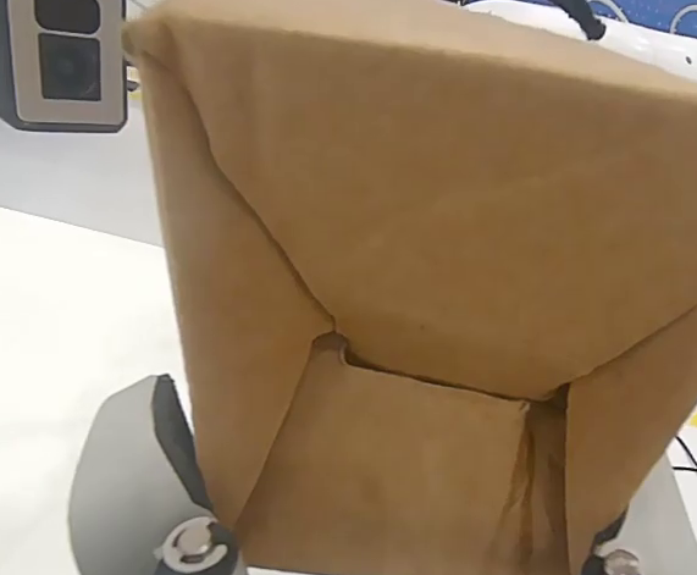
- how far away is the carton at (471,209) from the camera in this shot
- About 7.5 cm.
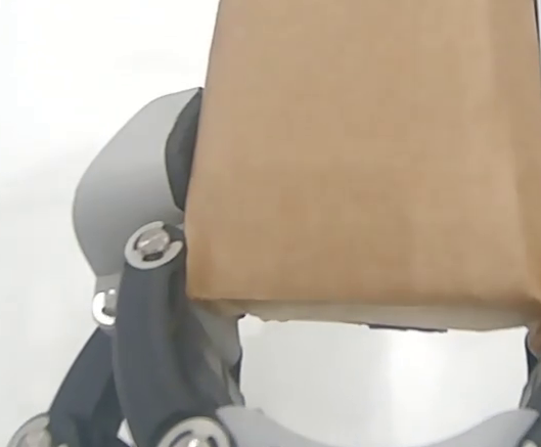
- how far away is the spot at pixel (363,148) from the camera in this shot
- About 8.7 cm.
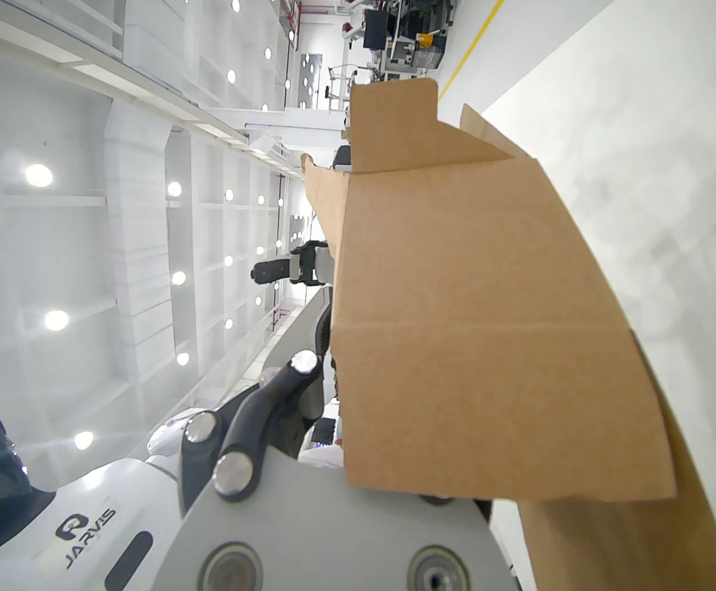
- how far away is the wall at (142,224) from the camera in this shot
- About 386.8 cm.
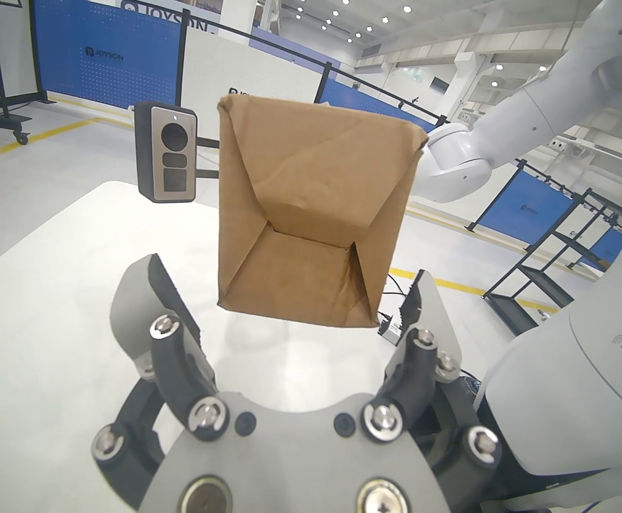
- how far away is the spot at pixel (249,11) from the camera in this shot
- About 285.4 cm.
